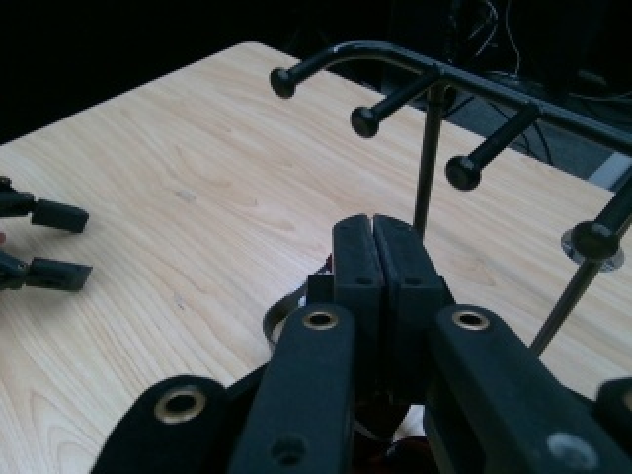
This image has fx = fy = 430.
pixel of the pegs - (463, 172)
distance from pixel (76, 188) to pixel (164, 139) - 11 cm
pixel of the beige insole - Not found
